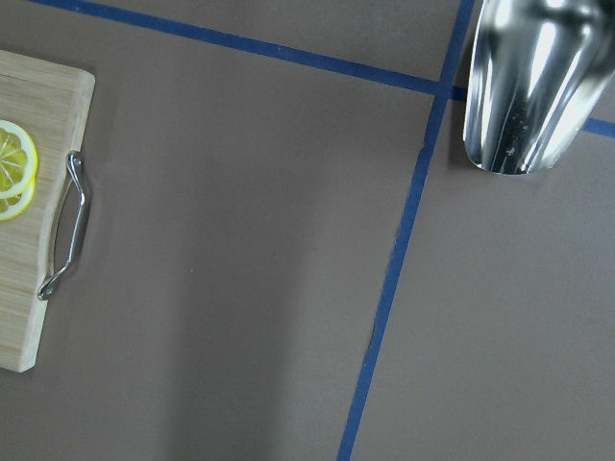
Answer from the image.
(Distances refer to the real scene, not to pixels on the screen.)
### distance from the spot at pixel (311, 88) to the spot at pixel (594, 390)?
31.3 centimeters.

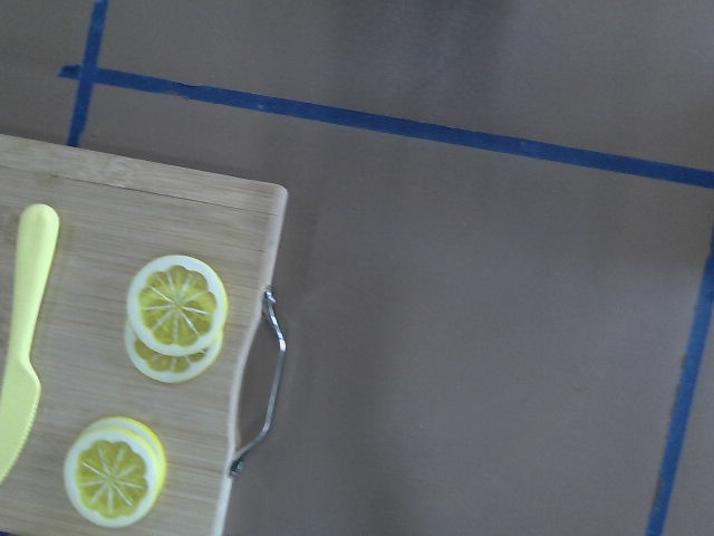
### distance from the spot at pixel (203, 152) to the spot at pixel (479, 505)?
27.8 centimeters.

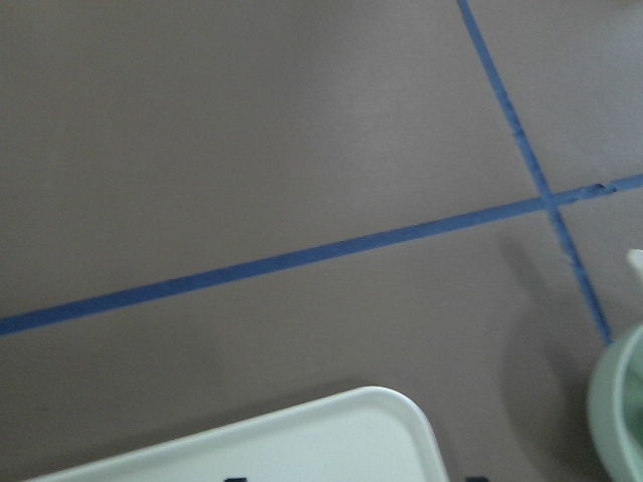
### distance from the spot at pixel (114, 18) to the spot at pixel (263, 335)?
24.9 centimeters.

